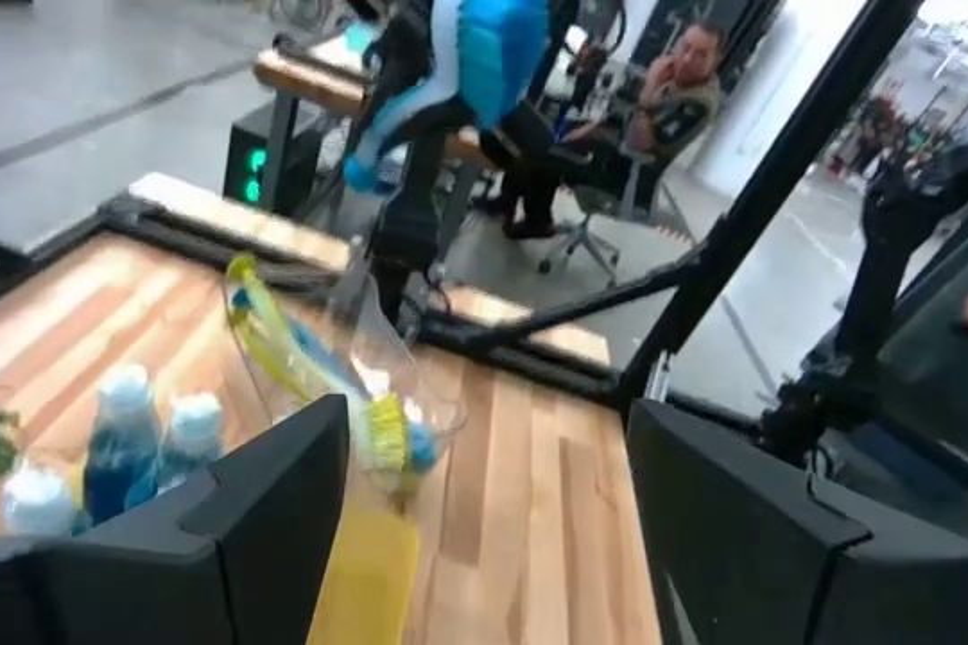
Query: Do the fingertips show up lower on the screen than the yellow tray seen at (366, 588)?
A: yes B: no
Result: B
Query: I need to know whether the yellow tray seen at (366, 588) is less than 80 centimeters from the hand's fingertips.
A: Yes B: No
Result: A
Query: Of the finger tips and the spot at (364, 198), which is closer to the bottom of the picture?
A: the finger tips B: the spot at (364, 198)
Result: A
